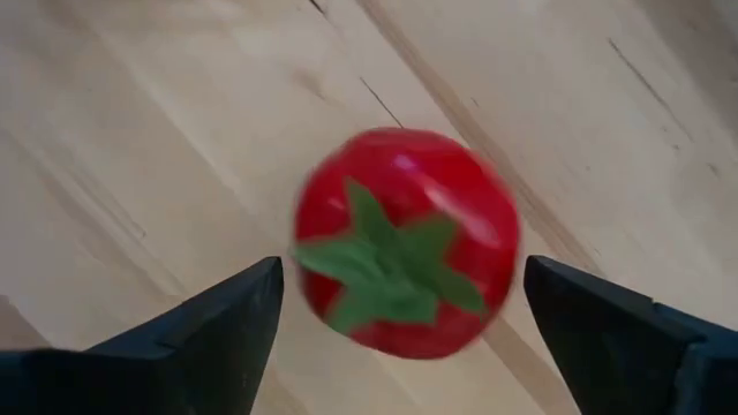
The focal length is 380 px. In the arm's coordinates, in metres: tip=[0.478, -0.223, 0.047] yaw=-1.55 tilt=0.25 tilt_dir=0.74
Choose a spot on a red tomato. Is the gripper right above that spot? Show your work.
Red tomato: pixel (404, 243)
Spot straight below the gripper: (412, 271)
Offset right in the picture ≈ -0.001 m
Offset up in the picture ≈ 0.013 m
Picture right, in the arm's axes = (cos(yaw), sin(yaw)) = (cos(-1.55), sin(-1.55)) = (0.021, -1.000)
Picture up, in the arm's axes = (-sin(yaw), cos(yaw)) = (1.000, 0.021)
Move = offset right × picture right + offset up × picture up = -0.001 × (0.021, -1.000) + 0.013 × (1.000, 0.021) = (0.013, 0.001) m
New position = tip + move = (0.478, -0.223) + (0.013, 0.001) = (0.491, -0.222) m
Length of the move = √(0.013² + 0.001²) = 0.013 m
Lined up (within 0.02 m)? 0.013 < 0.02, so yes
